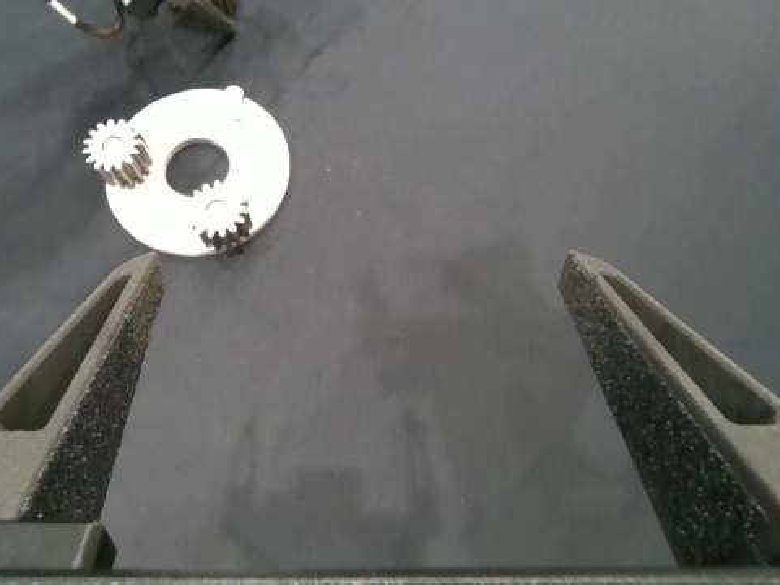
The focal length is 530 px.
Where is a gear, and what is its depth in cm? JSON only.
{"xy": [116, 151], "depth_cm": 37.6}
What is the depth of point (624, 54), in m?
0.42
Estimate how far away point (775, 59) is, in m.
0.42
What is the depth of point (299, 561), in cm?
31.9
